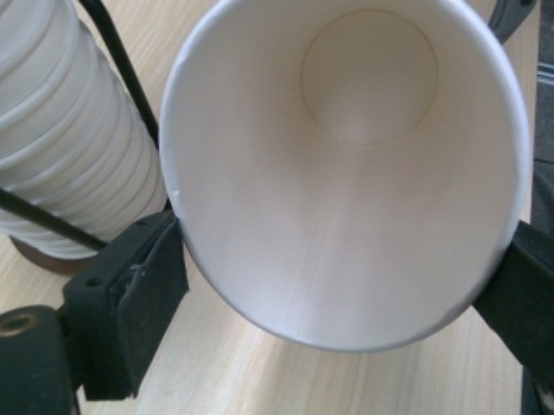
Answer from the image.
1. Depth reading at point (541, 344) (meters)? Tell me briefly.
From where the picture was taken, point (541, 344) is about 0.063 meters away.
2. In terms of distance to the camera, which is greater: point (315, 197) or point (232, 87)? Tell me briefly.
Seen from the camera, of point (315, 197) and point (232, 87) the further one is point (315, 197).
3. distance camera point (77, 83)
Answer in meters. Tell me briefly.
In camera coordinates, point (77, 83) has a depth of 0.134 meters.
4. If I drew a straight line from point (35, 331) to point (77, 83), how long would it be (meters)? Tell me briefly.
The direct distance between point (35, 331) and point (77, 83) works out to 0.102 meters.
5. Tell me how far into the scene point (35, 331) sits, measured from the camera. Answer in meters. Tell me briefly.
The camera is separated from point (35, 331) by 0.061 meters.
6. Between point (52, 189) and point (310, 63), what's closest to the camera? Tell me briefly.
Between point (52, 189) and point (310, 63), the lens is nearest to point (310, 63).
